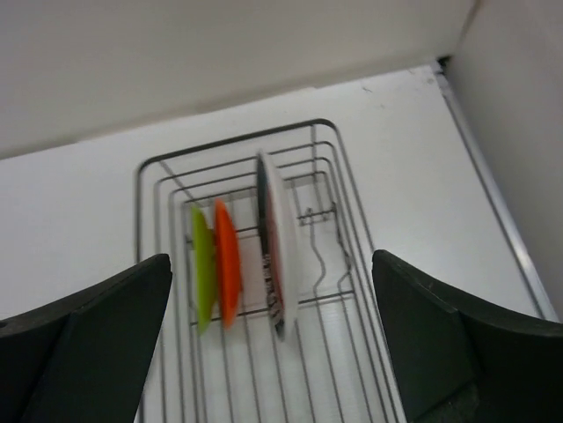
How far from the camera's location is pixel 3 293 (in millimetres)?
509

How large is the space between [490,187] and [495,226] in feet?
0.199

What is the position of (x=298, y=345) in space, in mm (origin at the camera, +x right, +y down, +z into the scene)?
(19, 160, 423)

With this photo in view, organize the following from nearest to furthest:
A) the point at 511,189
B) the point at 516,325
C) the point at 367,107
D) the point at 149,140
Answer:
1. the point at 516,325
2. the point at 511,189
3. the point at 367,107
4. the point at 149,140

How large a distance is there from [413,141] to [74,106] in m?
0.524

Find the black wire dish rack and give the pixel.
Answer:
[352, 291]

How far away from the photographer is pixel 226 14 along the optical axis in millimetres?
445

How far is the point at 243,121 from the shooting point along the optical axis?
56.8 cm

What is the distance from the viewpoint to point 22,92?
0.502m

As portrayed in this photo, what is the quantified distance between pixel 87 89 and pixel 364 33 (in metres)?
0.420

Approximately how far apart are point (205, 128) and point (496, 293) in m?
0.479

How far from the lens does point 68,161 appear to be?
587 millimetres

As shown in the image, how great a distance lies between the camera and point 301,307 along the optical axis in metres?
0.438

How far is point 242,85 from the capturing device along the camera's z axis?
557mm

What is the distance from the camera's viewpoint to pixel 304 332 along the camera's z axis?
0.428 meters

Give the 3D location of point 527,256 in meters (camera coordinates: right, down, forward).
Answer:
(0.311, 0.054, 0.438)

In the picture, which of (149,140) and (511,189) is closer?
(511,189)

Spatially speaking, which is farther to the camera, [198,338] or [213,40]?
[213,40]
